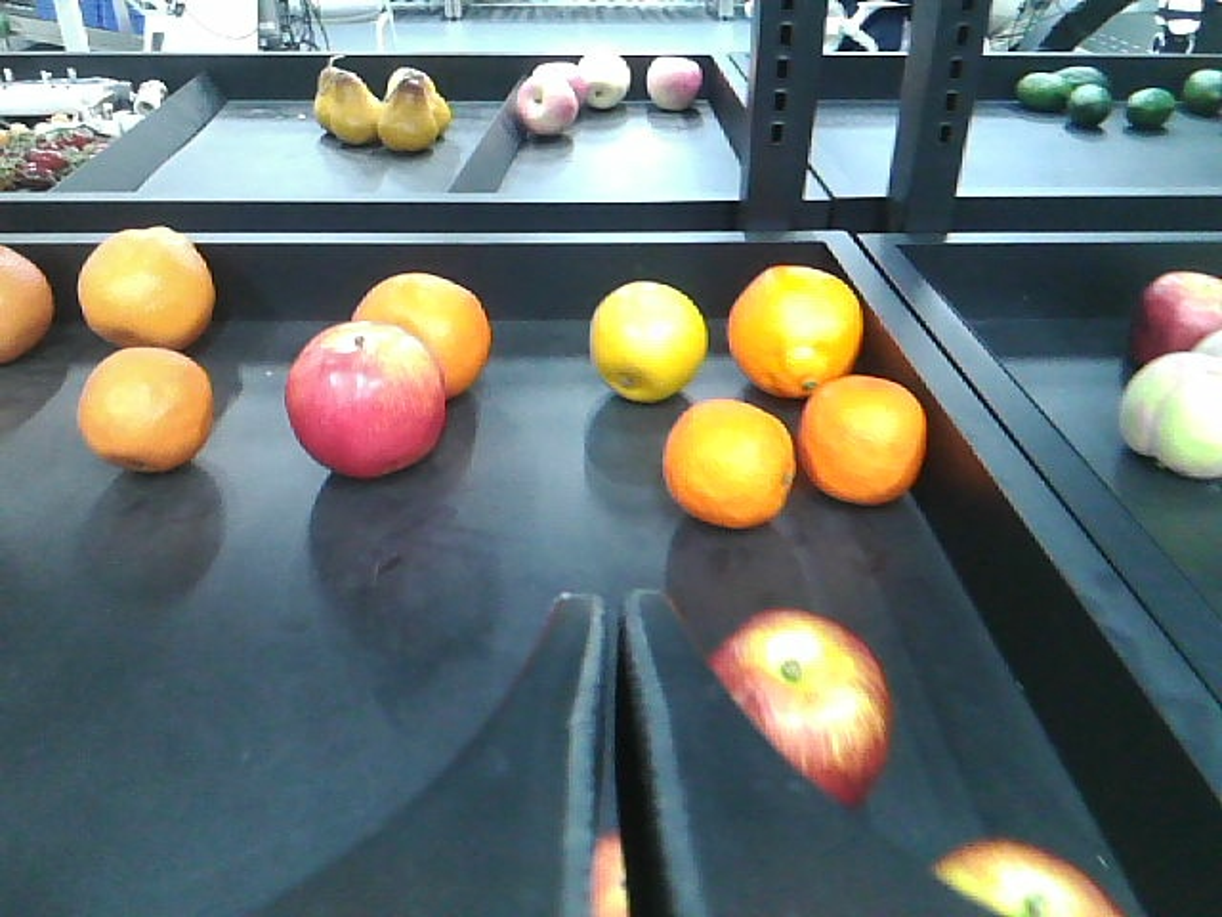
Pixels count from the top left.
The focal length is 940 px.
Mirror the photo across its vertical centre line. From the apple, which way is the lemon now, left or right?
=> Left
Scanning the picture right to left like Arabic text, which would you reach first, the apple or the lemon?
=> The lemon
